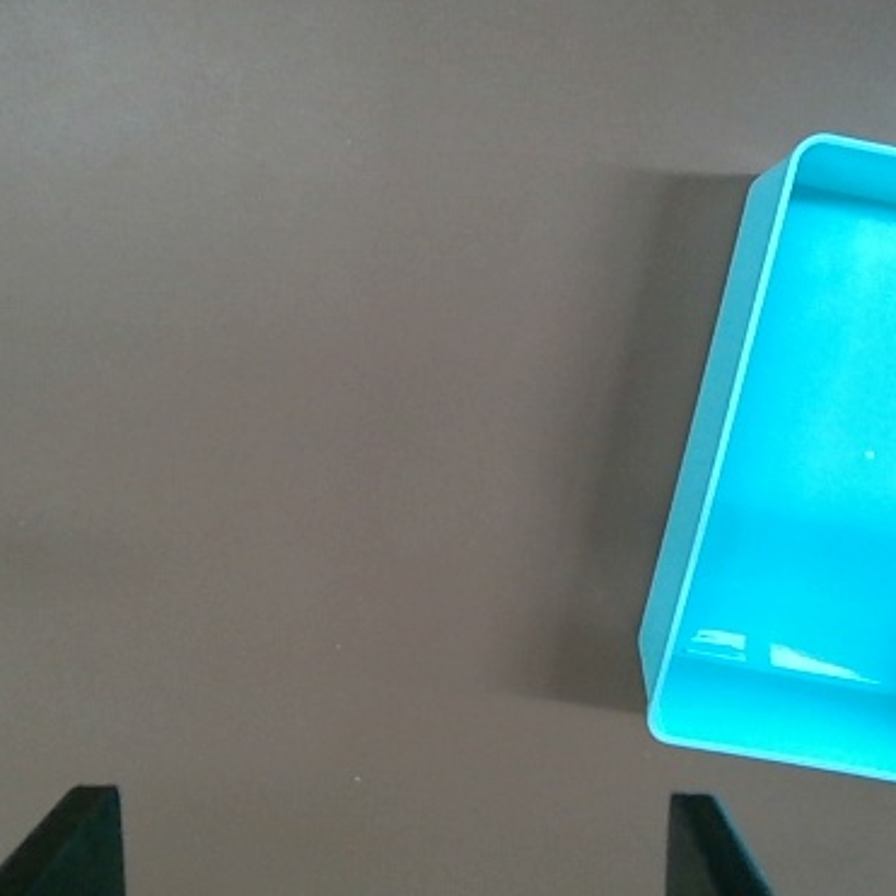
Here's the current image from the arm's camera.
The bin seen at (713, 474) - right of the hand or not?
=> yes
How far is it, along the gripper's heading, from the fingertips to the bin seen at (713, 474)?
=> 0.316 m.
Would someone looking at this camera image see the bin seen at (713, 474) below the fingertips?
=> No.
